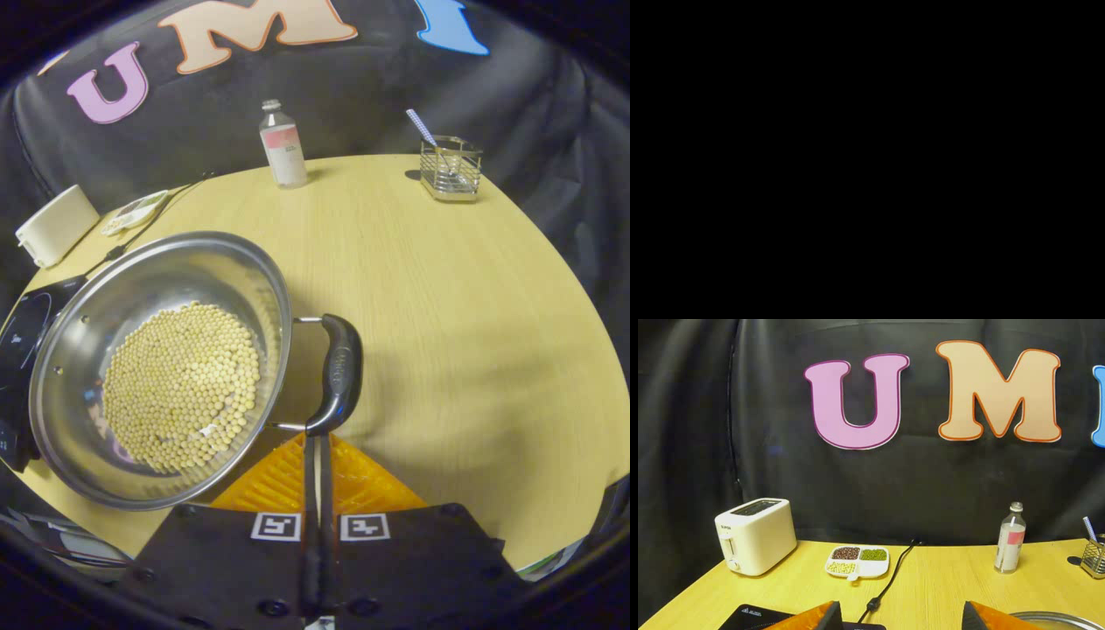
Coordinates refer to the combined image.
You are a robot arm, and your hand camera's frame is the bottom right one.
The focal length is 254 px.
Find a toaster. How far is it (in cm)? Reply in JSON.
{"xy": [754, 535], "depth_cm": 51.0}
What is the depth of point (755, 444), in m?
0.727
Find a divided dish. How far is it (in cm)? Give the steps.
Location: (858, 562)
Endpoints: (826, 563), (889, 563)
Size in the image = 889 - 826 = 63 px
Real size ≈ 15.3 cm
Distance from the camera = focal length × real size / size in the image = 254 × 15.3 / 63 = 61.7 cm
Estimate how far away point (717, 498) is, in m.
0.705
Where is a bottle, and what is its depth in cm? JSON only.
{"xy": [1010, 538], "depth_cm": 52.7}
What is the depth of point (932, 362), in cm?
58.5
